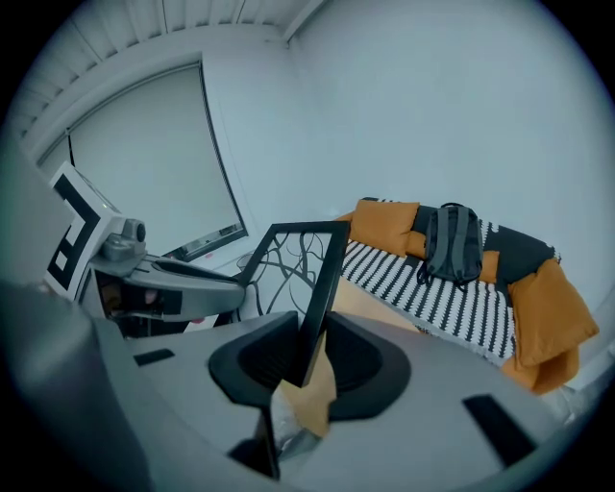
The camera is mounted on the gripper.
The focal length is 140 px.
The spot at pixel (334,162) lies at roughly 142.4 cm from the camera.
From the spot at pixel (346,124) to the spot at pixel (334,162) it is 41.3 cm.
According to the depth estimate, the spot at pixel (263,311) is 11.7 cm from the camera.
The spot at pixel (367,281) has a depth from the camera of 78.8 cm.
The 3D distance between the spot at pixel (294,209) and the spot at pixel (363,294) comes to 135.8 cm.
